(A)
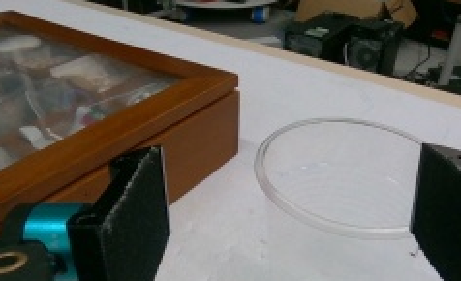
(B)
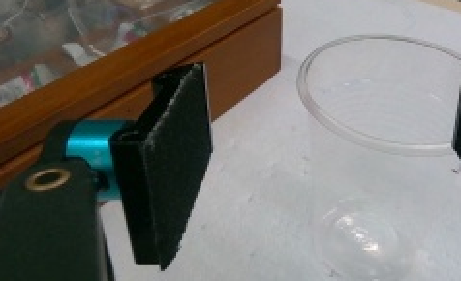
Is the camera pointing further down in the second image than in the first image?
yes
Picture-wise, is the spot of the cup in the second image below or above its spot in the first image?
above
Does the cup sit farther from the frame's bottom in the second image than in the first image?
yes
